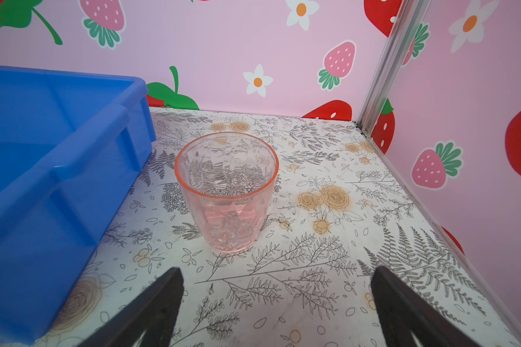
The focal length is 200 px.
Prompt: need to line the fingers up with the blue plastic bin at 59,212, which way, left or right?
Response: For the blue plastic bin at 59,212, it's left.

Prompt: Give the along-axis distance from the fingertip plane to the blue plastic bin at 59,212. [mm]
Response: 49 millimetres from the fingertips.

